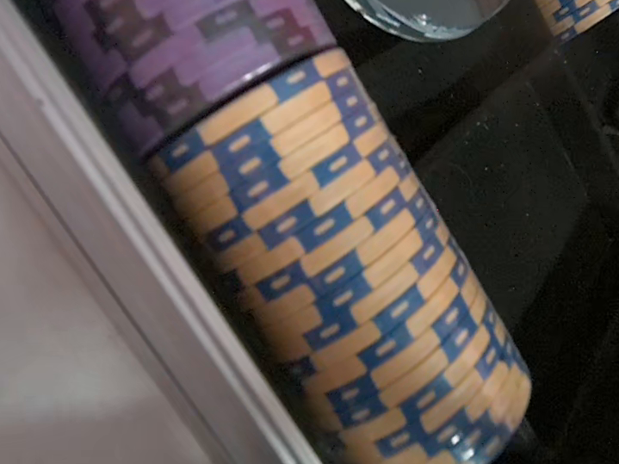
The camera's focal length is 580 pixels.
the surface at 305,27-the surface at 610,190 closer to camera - the surface at 305,27
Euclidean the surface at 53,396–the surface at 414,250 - 0.062 metres
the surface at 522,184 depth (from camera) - 0.179 metres
